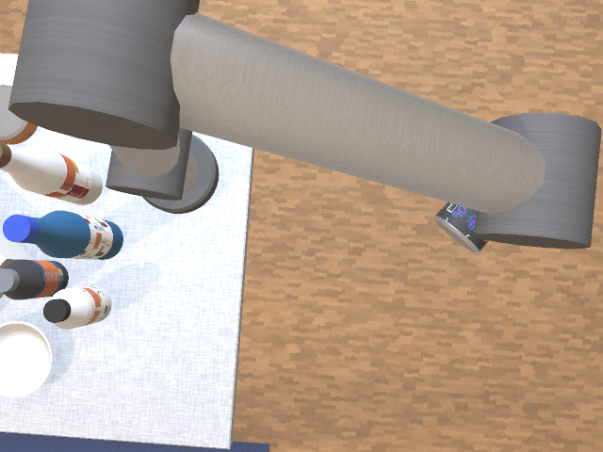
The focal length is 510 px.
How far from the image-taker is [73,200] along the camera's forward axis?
0.734 m

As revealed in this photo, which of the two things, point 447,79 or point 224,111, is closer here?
point 224,111

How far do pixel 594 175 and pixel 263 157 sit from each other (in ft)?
4.118

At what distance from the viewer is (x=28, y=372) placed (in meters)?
0.759

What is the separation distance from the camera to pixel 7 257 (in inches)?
27.91

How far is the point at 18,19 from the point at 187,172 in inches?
53.90

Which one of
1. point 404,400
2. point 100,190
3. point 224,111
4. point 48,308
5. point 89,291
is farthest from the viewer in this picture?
point 404,400

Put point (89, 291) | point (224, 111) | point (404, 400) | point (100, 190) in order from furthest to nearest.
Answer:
1. point (404, 400)
2. point (100, 190)
3. point (89, 291)
4. point (224, 111)

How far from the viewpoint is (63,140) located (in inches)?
31.17

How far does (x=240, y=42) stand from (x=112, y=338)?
1.939 feet

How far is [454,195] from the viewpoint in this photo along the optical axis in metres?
0.393

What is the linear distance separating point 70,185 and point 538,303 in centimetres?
137.8

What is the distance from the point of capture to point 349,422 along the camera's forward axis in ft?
5.038

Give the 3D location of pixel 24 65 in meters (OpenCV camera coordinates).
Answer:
(-0.144, -0.083, 0.265)

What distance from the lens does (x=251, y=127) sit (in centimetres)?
31.9

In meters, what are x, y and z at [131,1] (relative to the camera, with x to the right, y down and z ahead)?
(-0.089, -0.117, 0.266)

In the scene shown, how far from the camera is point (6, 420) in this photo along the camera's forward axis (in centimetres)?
75.8

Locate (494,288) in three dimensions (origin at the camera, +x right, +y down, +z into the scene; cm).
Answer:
(58.9, 19.1, 155.9)

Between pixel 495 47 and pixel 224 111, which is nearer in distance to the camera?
pixel 224 111

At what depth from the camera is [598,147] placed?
1.395 ft

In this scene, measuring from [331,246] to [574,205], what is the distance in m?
1.187

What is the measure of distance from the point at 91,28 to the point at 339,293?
1.364 metres

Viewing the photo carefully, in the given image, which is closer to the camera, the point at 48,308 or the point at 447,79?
the point at 48,308
